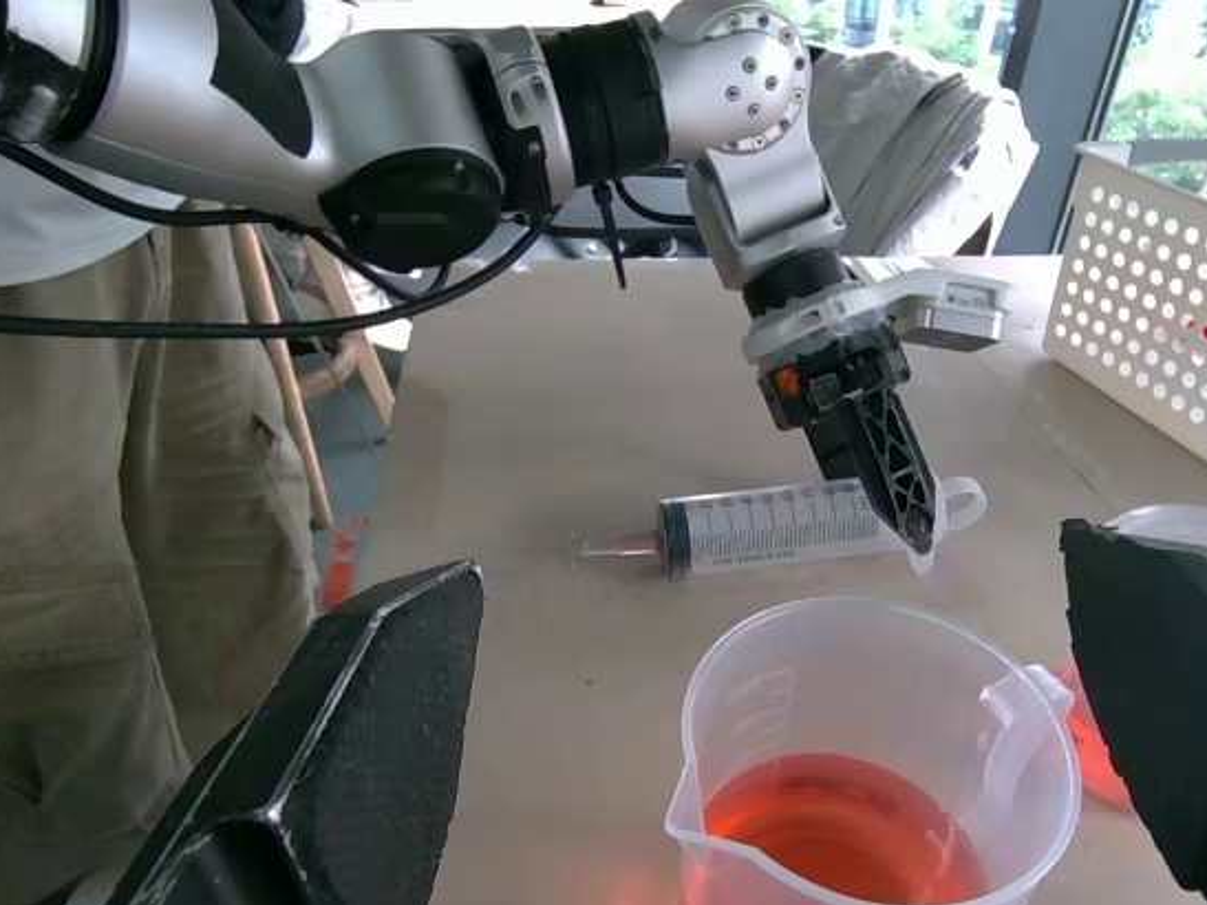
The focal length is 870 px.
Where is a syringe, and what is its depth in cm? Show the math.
Position in the image: (824, 519)
Opposite edges: (739, 492), (747, 567)
Size in the image = √((747 - 739)² + (567 - 492)²) = 75 px
Actual size ≈ 3.4 cm
Distance from the camera = focal length × actual size / size in the image = 870 × 3.4 / 75 = 39.4 cm
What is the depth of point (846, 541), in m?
0.395
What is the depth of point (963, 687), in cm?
23.6
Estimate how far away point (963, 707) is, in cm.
23.8
